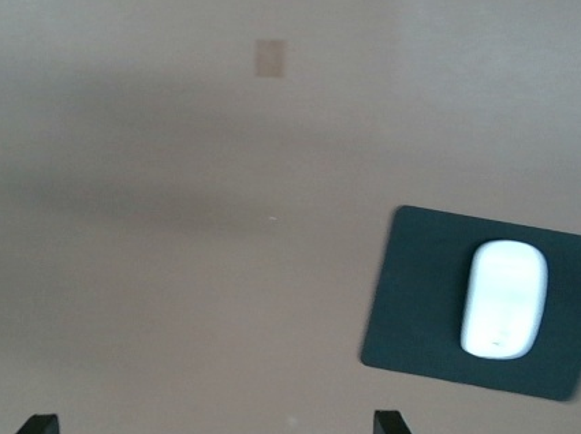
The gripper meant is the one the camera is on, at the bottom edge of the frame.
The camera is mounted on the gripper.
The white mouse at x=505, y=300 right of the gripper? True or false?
true
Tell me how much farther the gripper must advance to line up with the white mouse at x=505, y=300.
11 inches
